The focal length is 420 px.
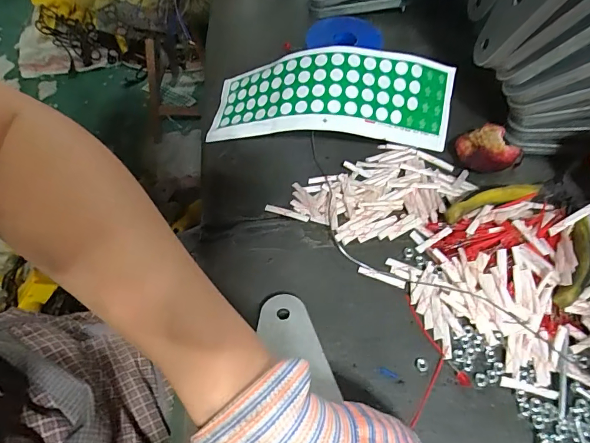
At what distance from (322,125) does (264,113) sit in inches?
2.10

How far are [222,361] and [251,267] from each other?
136mm

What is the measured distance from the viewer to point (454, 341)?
0.263 meters

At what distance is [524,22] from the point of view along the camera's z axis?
272 mm

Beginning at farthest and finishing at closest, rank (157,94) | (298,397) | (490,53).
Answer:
1. (157,94)
2. (490,53)
3. (298,397)

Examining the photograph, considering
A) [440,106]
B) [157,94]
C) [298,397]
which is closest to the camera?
[298,397]

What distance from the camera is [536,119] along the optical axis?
1.080 feet

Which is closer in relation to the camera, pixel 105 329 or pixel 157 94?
pixel 105 329

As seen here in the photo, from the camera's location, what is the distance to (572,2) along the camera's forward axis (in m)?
0.255

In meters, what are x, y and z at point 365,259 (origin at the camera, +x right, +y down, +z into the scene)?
(0.050, 0.027, 0.296)

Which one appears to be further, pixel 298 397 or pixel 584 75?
pixel 584 75

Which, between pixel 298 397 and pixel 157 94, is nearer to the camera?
pixel 298 397

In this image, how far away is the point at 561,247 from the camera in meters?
0.285

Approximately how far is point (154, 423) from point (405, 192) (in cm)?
29.2

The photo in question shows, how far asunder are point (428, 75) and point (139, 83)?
145.1 centimetres

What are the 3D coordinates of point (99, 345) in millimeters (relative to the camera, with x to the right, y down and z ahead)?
(-183, 116, 392)

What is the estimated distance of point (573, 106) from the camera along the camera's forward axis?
312mm

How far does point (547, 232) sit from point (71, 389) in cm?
35.5

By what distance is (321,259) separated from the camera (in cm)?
29.9

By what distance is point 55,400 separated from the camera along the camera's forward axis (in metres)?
0.295

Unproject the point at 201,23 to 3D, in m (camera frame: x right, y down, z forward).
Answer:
(-0.165, -0.350, 0.739)

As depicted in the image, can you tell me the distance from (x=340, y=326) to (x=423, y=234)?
93 millimetres

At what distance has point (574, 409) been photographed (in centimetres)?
24.1
